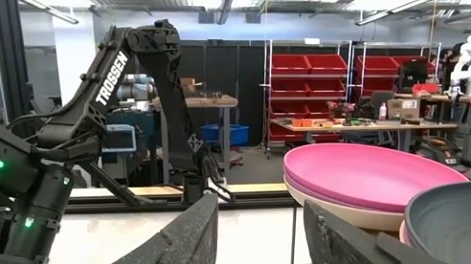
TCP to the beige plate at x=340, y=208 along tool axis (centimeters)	16.0
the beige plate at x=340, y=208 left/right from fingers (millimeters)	right 97
